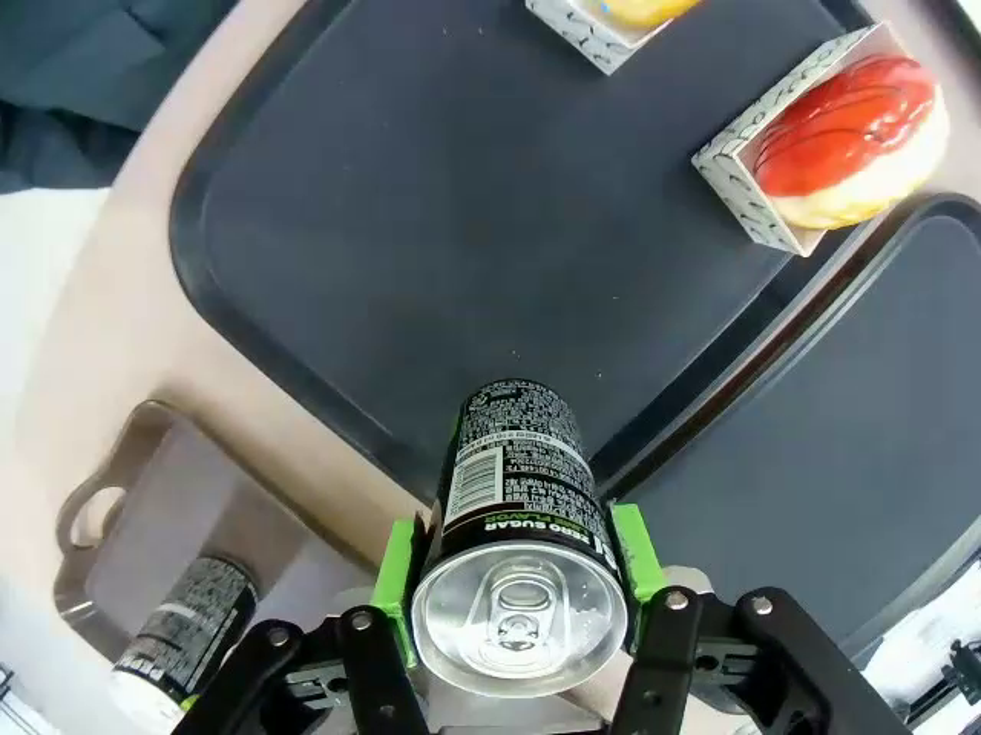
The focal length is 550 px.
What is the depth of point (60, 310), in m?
0.26
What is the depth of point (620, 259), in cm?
24.5
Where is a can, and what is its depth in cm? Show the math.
Location: (514, 490)
Edges: (440, 517), (623, 575)
Size in pixels = sqrt((623 - 440)^2 + (575 - 517)^2) = 192 px
Actual size ≈ 4.6 cm
Depth = focal length * actual size / size in pixels = 550 * 4.6 / 192 = 13.2 cm
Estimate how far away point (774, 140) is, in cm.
17.8
